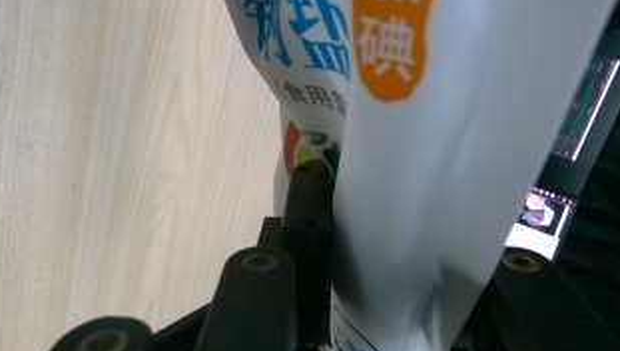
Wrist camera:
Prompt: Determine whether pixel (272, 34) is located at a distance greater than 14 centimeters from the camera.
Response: No

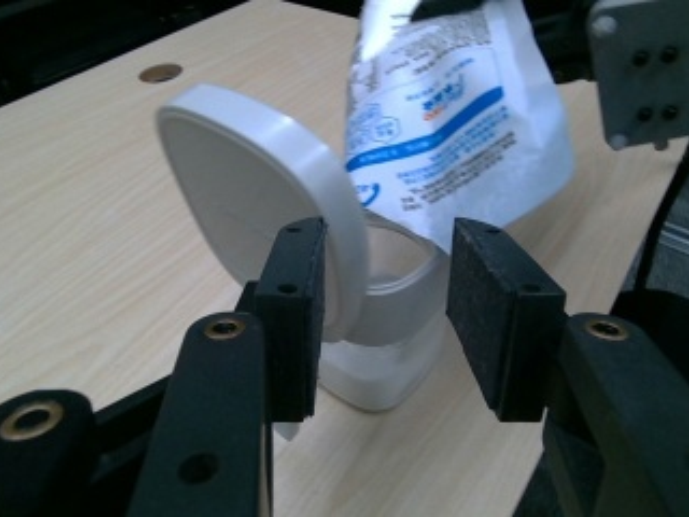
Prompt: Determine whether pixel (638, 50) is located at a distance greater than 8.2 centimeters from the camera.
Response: Yes

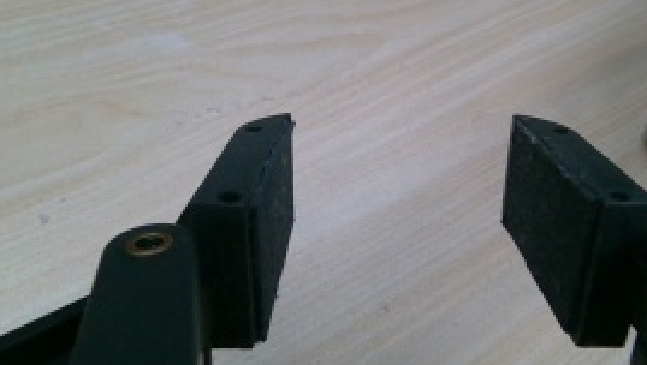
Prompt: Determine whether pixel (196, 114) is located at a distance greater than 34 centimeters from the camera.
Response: No

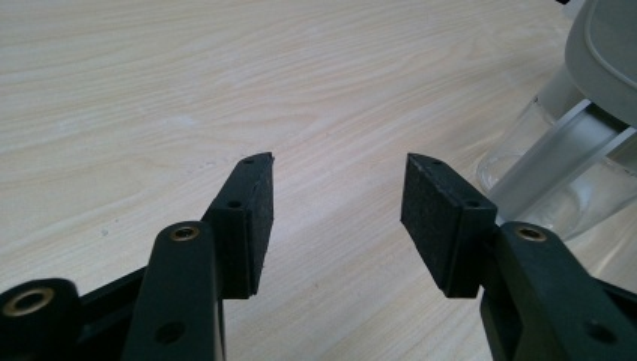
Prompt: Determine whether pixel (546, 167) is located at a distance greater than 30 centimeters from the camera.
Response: No

